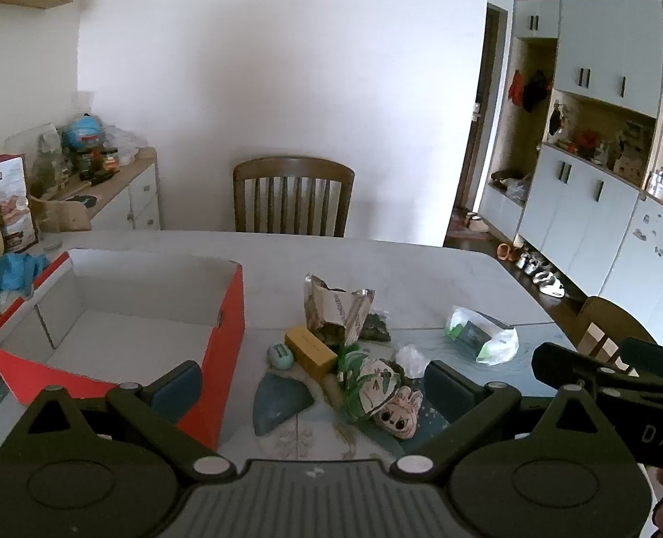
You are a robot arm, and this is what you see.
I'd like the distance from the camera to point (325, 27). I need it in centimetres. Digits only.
103.9

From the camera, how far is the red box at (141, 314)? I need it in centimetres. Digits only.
45.1

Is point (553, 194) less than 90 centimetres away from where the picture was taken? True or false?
False.

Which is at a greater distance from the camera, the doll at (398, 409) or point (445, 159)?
point (445, 159)

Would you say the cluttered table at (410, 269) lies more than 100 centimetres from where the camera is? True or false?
False.

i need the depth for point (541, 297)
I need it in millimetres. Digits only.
2126

